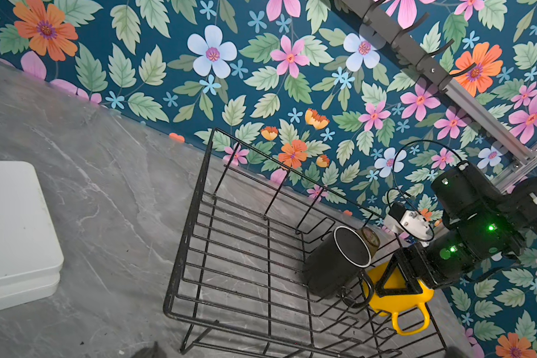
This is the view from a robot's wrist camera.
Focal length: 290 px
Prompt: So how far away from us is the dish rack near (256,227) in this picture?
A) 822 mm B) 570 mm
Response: B) 570 mm

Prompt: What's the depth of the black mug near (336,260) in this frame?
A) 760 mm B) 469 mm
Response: B) 469 mm

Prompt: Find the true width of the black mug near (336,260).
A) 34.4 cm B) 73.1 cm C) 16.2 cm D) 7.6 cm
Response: D) 7.6 cm

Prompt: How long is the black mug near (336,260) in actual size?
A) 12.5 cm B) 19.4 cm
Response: A) 12.5 cm

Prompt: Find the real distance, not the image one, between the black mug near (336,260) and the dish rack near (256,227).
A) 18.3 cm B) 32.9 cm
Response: A) 18.3 cm

